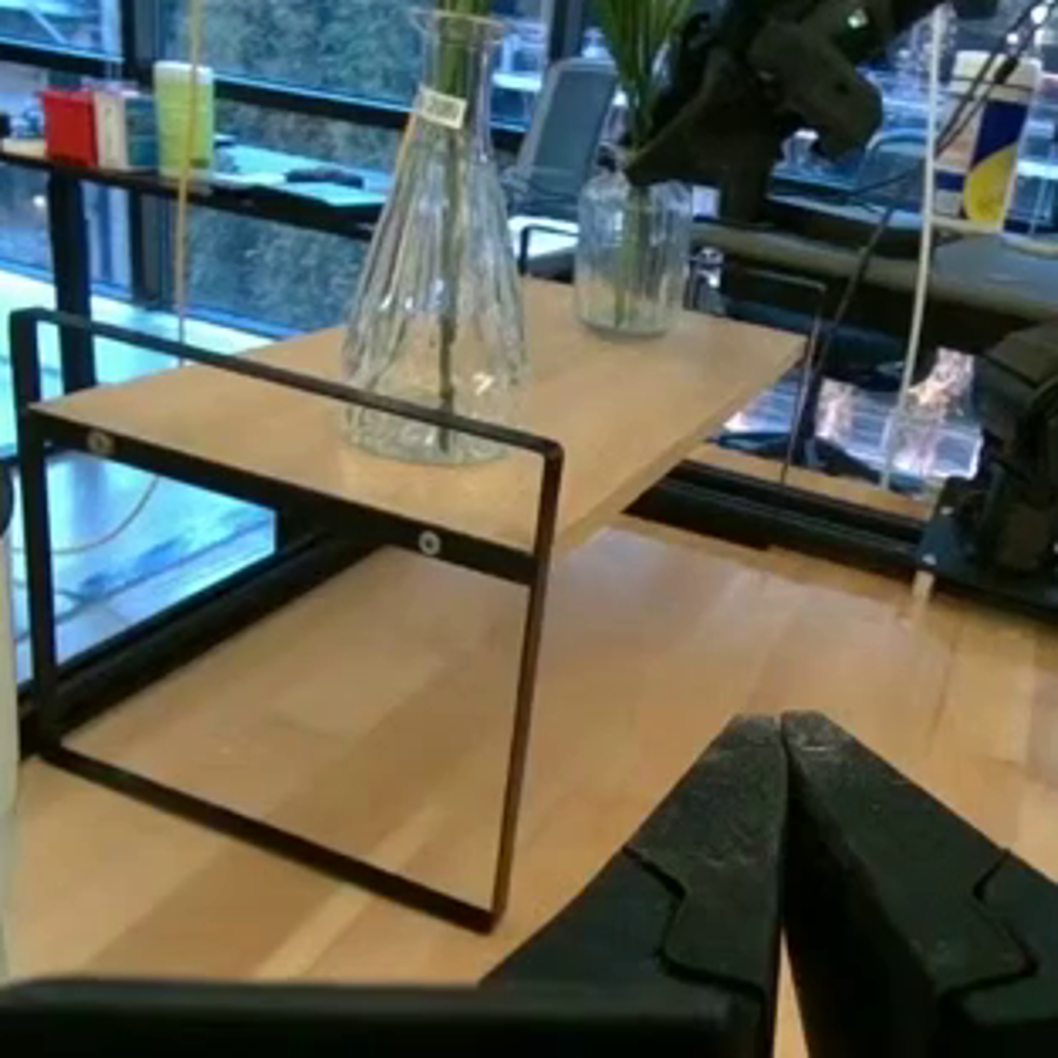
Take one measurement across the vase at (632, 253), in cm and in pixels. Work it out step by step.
Physical span ≈ 5.9 cm
Edge pixels: (579, 251), (687, 257)
Span in pixels = √((687 - 579)² + (257 - 251)²) = 108 px
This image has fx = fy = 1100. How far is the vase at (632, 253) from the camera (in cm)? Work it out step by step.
Depth = focal length × physical span / span in pixels = 1100 × 5.9 / 108 = 60.1 cm
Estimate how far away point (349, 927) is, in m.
0.378
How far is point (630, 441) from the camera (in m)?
0.441
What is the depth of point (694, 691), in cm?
55.9
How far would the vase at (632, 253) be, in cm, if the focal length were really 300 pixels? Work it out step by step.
Depth = focal length × physical span / span in pixels = 300 × 5.9 / 108 = 16.4 cm
